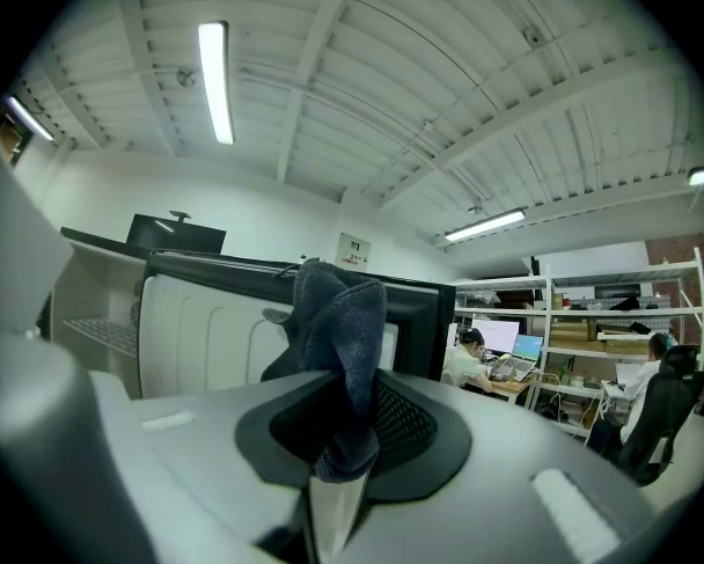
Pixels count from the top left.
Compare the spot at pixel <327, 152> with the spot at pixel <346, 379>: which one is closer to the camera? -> the spot at pixel <346, 379>
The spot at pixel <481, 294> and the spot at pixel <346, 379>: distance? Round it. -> 13 ft
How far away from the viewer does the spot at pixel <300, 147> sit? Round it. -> 6 ft
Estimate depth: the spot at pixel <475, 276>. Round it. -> 12 ft
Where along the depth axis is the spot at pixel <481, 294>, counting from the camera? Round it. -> 10 ft
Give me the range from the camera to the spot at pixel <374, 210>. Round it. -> 9 ft
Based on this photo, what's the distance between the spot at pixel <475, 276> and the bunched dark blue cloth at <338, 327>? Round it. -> 16 ft
